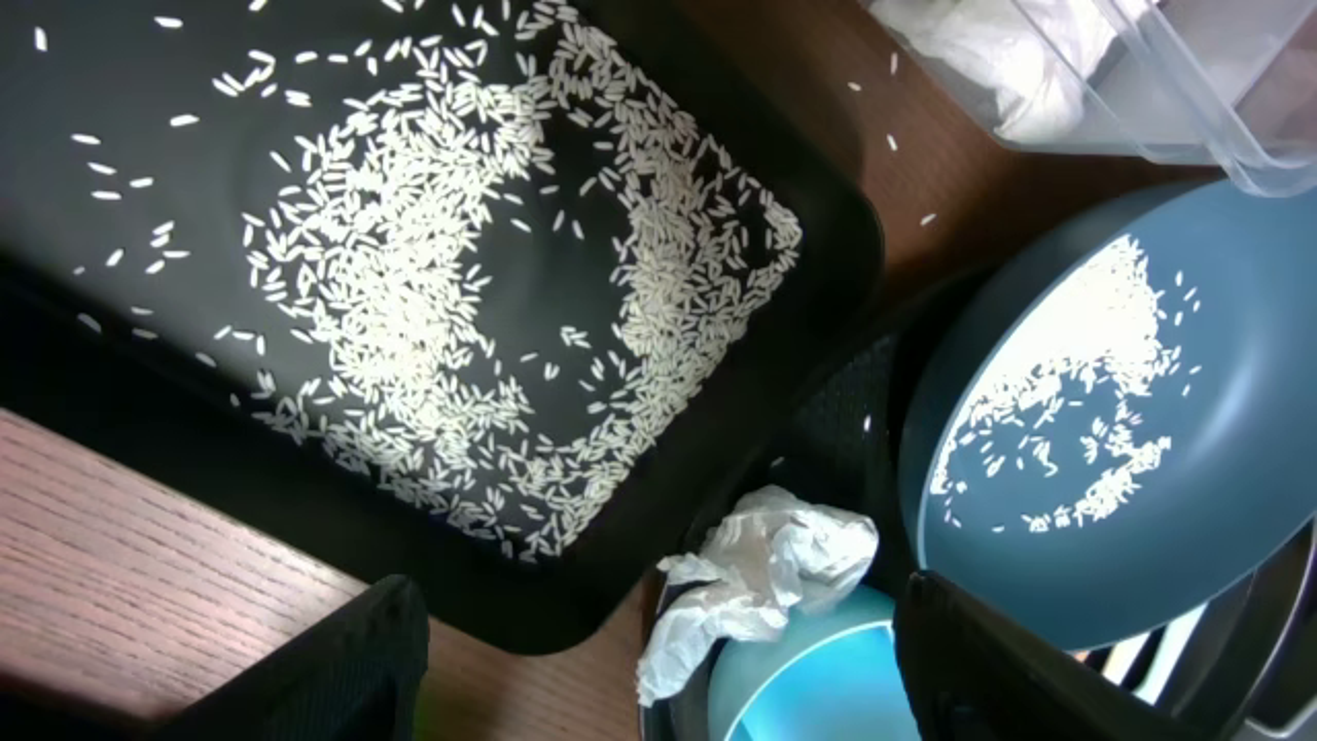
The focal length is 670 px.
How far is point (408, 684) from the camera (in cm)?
9.4
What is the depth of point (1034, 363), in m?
0.264
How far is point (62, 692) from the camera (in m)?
0.230
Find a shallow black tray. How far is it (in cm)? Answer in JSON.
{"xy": [126, 398], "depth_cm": 19.5}
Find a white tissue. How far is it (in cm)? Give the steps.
Position in the image: (785, 558)
Endpoints: (655, 629), (853, 512)
Span in pixels = sqrt((853 - 655)^2 + (629 - 512)^2) = 230 px
True span: about 8.5 cm
Depth = focal length * true span / span in pixels = 670 * 8.5 / 230 = 24.8 cm
